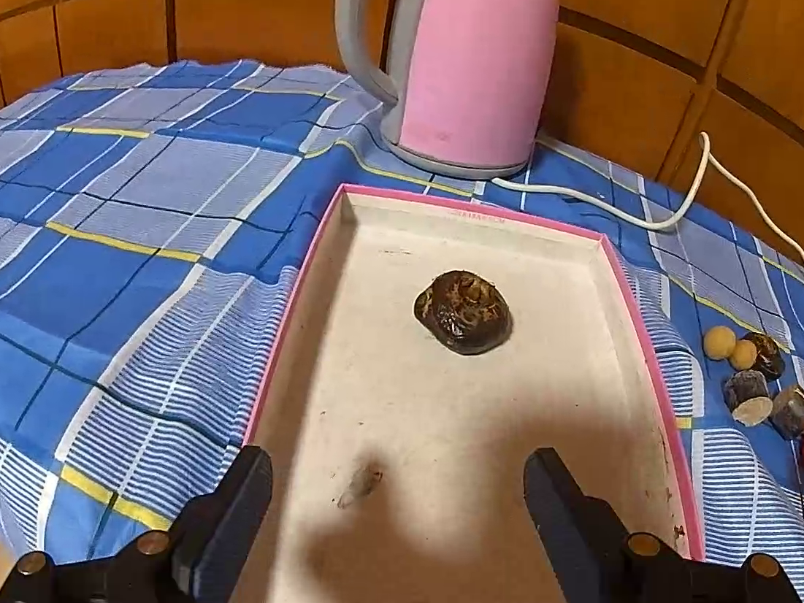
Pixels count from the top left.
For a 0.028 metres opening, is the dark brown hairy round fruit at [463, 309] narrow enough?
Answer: no
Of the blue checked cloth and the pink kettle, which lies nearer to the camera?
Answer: the blue checked cloth
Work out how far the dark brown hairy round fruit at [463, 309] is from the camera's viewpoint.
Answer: about 0.228 metres
